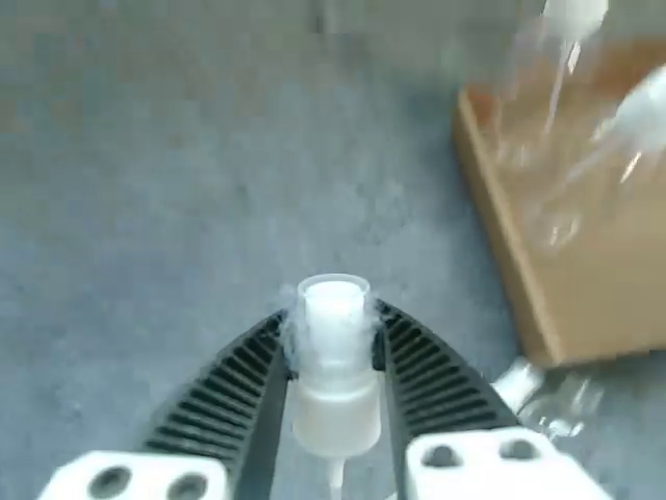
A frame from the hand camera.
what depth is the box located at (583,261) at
about 0.270 meters
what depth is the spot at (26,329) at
about 0.301 meters
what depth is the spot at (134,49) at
about 0.344 meters
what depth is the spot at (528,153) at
about 0.288 meters
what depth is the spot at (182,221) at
about 0.307 meters
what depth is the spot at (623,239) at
about 0.270 meters
